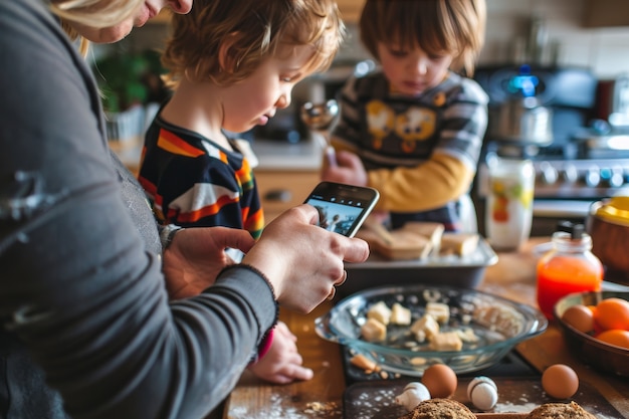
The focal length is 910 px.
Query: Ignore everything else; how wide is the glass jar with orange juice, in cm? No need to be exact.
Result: 9
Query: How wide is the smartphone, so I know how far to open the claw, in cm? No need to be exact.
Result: 8
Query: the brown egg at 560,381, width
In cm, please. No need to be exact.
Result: 5
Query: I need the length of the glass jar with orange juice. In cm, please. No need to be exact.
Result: 14
